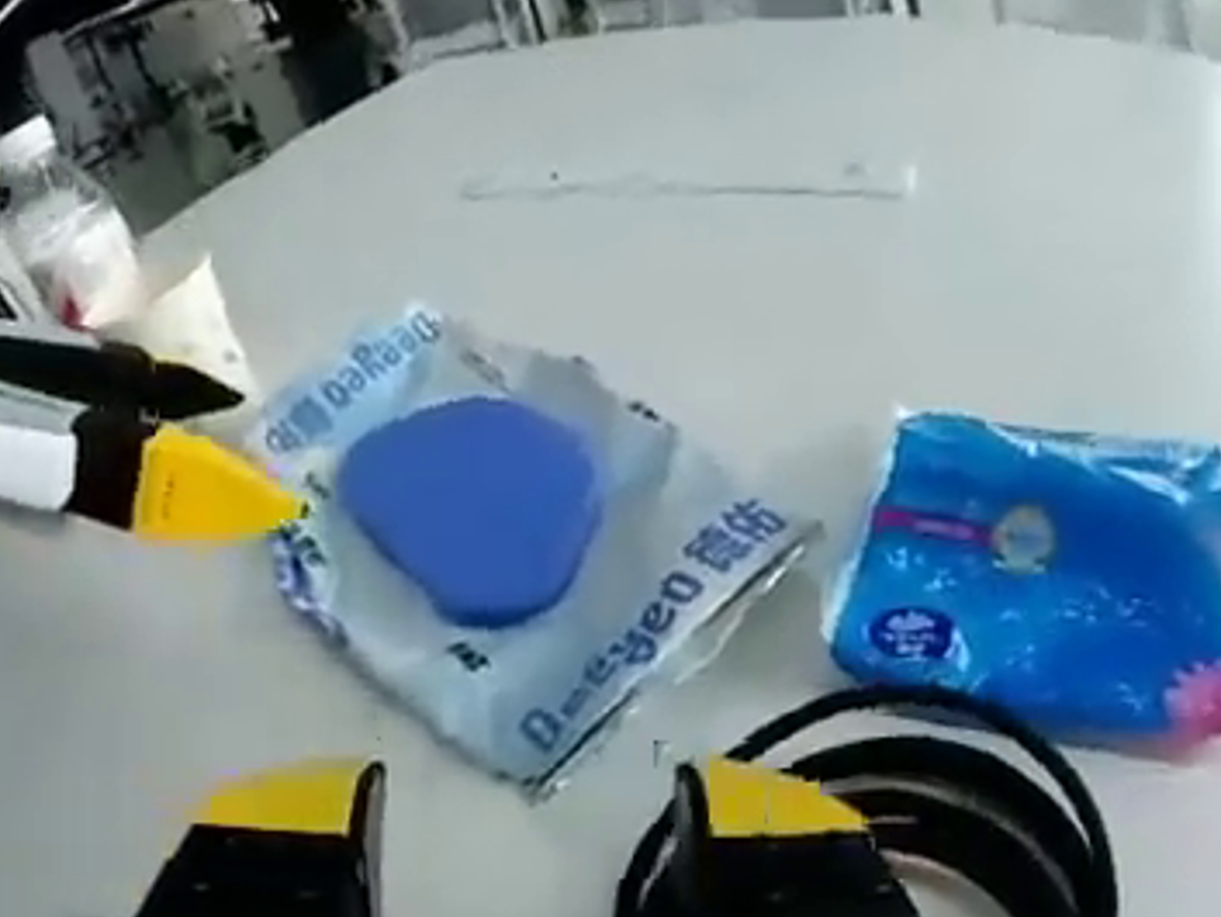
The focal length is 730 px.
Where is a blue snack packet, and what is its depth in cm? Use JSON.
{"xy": [1077, 576], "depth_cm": 15.0}
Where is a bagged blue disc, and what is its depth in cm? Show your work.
Position in the image: (489, 513)
Endpoints: (403, 573), (561, 422)
Size in pixels = √((561 - 403)² + (573 - 422)²) = 219 px
Real size ≈ 7.4 cm
Distance = focal length · real size / size in pixels = 730 · 7.4 / 219 = 24.7 cm
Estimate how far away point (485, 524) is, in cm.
22.6
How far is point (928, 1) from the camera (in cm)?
209.5
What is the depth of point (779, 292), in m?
0.305
